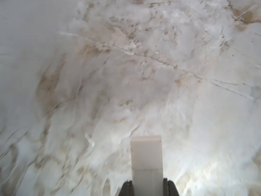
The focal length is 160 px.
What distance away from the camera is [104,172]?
0.182 metres

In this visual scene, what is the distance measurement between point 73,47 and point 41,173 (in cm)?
13.6

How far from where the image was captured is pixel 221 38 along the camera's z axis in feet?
0.518

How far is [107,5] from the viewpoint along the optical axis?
0.172 metres

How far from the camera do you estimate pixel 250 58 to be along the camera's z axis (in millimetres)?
155

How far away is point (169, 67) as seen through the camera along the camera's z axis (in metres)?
0.166

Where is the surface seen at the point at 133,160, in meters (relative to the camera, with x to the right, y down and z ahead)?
(0.002, 0.030, 0.084)

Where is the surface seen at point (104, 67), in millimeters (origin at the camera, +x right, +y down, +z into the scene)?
(-26, -31, 176)

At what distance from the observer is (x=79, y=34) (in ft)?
0.582

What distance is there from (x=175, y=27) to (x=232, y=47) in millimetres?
64

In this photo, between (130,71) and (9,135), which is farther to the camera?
(9,135)

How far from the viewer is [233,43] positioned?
156 millimetres

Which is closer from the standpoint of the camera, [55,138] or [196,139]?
[196,139]

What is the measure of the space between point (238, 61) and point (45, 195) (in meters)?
0.253

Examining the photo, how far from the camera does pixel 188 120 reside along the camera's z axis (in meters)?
0.166

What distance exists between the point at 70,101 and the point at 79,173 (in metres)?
0.076
